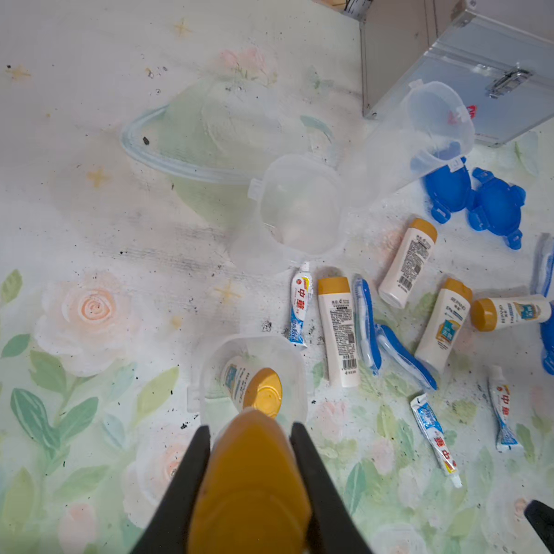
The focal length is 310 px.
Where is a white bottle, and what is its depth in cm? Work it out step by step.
Position in the image: (454, 297)
Edges: (427, 368), (461, 282)
Span in pixels = √((461 - 427)² + (368 - 282)²) = 92 px
Physical span ≈ 12.2 cm
Distance = focal length · physical span / span in pixels = 310 · 12.2 / 92 = 41.1 cm
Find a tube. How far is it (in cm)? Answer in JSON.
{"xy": [424, 416], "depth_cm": 38.6}
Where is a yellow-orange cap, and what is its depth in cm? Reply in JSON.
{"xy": [332, 285], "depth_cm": 36.7}
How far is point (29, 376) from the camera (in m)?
0.292
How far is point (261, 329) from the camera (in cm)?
35.9
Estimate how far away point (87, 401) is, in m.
0.301
